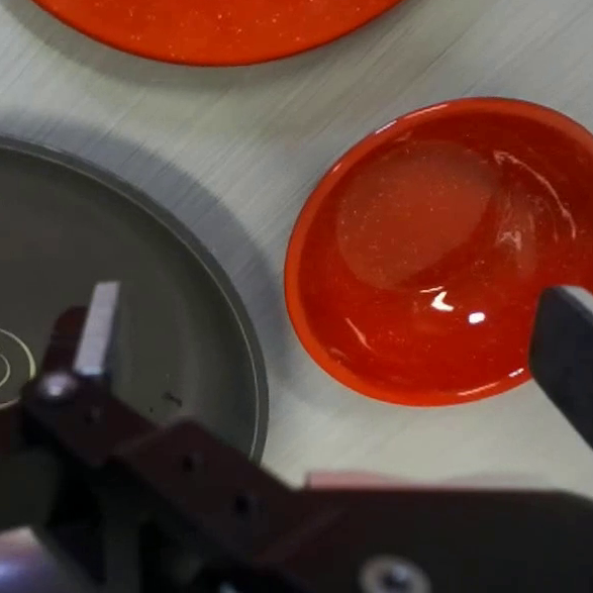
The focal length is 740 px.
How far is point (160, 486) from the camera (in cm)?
8.7
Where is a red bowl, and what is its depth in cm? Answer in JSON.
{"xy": [468, 212], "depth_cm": 40.2}
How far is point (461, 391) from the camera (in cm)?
38.0
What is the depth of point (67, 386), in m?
0.11
